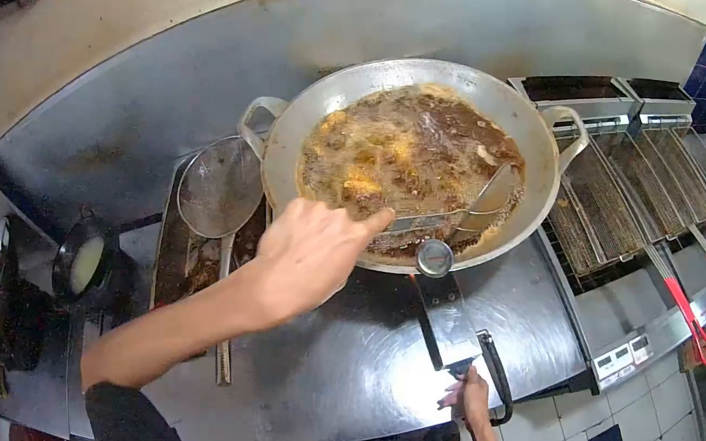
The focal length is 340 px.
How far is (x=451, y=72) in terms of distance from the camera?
75.1 centimetres

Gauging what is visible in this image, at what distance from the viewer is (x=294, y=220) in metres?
0.271

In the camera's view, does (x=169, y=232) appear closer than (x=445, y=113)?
No

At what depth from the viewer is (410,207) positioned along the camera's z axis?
0.603m

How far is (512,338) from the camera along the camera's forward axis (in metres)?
0.654

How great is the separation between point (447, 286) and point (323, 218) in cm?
45.6

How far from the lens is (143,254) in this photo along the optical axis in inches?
38.51

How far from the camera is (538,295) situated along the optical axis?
709mm

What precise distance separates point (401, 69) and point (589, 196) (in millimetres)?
613

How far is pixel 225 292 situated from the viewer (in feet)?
0.790

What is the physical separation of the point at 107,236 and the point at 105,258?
61mm

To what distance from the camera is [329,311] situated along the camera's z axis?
2.575 ft

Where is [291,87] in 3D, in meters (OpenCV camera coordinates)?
(-0.161, -0.330, 0.789)

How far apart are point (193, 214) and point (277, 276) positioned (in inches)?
27.95

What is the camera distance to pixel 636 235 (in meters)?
0.677

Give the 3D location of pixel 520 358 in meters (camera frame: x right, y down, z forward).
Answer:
(0.362, 0.306, 0.628)

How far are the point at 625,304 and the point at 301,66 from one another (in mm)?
1057

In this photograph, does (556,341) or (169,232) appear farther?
(169,232)

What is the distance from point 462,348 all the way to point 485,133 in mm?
463

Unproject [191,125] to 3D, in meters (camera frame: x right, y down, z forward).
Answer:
(-0.435, -0.249, 0.796)
